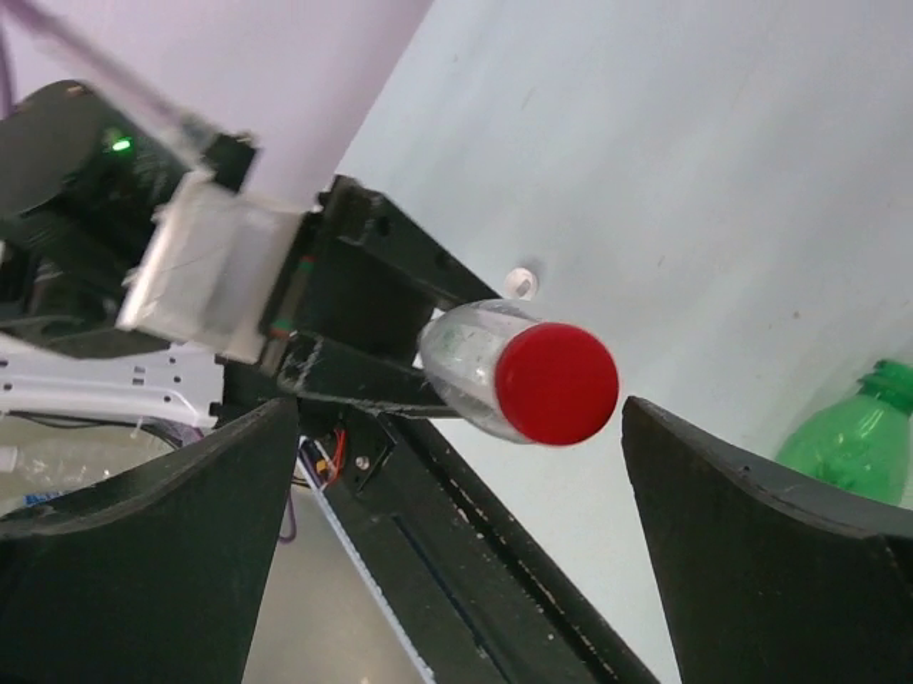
Would a robot that picked up the red cap at (557, 374) and carried it to the wider bottle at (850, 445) need to move it farther from the camera or closer to the camera?
a) farther b) closer
a) farther

Is the red cap at (557, 374) less wide than 2 centimeters?
a) No b) Yes
a) No

Getting the wider bottle to the red cap at (557, 374) means moving it which way on screen, right or left?
a) right b) left
b) left

